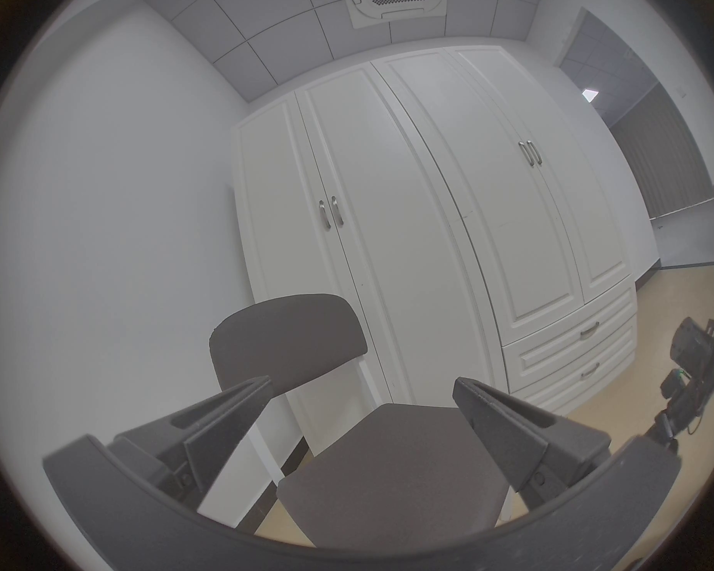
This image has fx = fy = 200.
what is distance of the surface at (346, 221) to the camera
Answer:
65.2 cm.
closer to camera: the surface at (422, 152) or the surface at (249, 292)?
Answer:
The surface at (422, 152).
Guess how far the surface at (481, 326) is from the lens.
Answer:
56.3 cm.
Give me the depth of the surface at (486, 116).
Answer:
54.0 cm.
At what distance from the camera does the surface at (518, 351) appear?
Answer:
53.2 cm.
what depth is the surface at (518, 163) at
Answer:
52.4 cm.
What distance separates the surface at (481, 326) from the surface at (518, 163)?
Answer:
60.9 cm.
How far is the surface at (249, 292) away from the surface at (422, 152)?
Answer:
103.4 cm.
